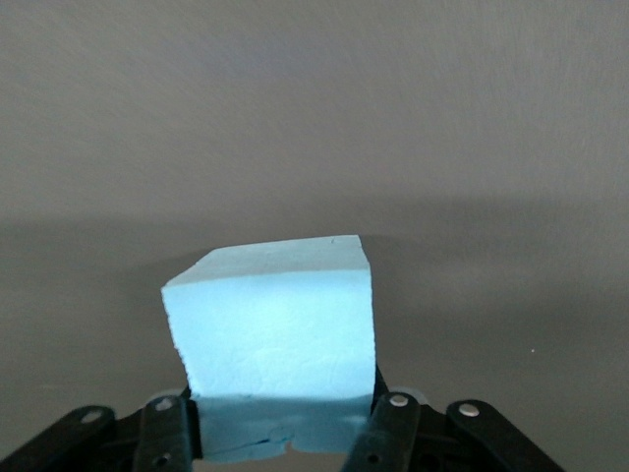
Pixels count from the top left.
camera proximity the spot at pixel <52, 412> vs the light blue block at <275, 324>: The light blue block at <275, 324>.
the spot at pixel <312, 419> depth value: 12.3 cm.
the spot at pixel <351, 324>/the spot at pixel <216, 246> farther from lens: The spot at pixel <216, 246>.
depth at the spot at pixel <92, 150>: 16.6 cm.
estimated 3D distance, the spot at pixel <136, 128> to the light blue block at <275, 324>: 11.1 cm.
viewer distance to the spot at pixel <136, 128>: 16.4 cm.
